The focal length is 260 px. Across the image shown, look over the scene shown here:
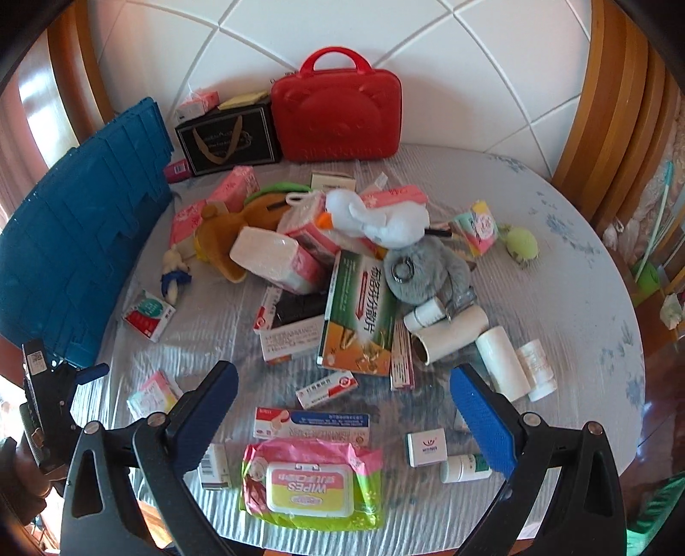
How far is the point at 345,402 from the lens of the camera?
30.5 cm

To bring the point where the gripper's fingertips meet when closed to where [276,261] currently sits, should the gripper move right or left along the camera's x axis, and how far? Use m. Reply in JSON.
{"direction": "left", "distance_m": 0.076}

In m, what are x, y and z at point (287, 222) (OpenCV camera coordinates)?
(-0.073, -0.088, 0.334)

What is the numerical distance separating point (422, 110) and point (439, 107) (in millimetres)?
52

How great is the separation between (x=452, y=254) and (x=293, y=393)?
0.876 feet

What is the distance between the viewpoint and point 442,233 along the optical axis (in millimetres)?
291

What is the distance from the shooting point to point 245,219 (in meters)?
0.368

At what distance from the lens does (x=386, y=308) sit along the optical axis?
0.327 meters

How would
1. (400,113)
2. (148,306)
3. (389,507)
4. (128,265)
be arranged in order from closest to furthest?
(389,507) < (148,306) < (128,265) < (400,113)

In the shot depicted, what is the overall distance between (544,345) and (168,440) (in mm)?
458

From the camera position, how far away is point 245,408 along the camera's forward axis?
0.303m

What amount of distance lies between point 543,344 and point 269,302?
0.436 m

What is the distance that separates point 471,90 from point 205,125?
28.98 inches

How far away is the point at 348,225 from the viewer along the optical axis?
0.290m

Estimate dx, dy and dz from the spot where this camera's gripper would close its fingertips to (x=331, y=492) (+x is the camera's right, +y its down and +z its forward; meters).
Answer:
(-0.013, 0.175, 0.083)

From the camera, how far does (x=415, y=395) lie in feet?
0.996

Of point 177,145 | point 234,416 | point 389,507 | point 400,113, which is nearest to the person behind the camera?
point 389,507

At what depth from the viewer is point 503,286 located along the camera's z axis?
15.18 inches

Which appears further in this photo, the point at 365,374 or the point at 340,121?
the point at 340,121

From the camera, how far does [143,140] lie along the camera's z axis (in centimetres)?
38.0

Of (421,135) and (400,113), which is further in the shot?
(421,135)

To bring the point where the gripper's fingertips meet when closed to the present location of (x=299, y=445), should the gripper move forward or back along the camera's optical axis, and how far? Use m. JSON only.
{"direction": "forward", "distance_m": 0.112}

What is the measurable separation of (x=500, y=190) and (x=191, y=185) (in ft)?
2.754

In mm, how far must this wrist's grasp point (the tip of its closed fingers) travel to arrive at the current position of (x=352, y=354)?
171

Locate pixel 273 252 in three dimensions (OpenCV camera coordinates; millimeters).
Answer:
(-80, -41, 294)

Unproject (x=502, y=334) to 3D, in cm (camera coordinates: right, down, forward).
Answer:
(21.0, 5.9, 29.5)

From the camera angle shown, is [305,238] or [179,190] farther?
[179,190]
